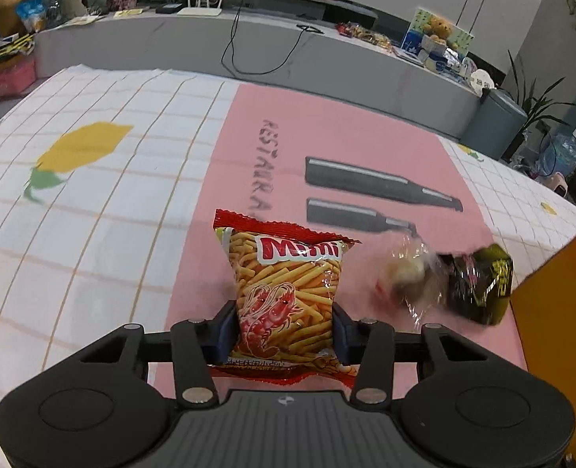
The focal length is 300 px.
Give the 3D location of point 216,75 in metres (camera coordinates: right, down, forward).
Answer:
(-0.329, -0.742, 1.214)

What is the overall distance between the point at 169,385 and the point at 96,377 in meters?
0.083

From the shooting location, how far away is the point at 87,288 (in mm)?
151

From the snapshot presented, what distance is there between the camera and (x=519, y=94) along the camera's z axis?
125.5 centimetres

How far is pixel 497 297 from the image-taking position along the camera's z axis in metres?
0.190

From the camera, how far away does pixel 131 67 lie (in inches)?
44.48

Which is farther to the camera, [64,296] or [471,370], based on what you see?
[64,296]

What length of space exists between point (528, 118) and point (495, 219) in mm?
1325

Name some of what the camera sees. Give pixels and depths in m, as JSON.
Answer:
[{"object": "pink cloth", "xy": [245, 141], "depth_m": 0.267}]

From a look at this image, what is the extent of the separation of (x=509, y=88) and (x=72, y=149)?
2097 mm

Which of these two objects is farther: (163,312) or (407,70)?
(407,70)

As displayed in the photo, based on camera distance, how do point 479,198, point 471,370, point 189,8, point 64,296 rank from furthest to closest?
point 189,8 → point 479,198 → point 64,296 → point 471,370

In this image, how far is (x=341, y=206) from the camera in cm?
23.7

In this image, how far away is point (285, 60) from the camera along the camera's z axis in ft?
3.819

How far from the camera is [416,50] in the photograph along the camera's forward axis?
124.5 centimetres

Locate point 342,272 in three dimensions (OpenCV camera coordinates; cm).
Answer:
(3.7, 2.6, 19.8)

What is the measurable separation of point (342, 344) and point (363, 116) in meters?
0.328

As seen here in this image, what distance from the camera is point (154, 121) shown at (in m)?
0.263
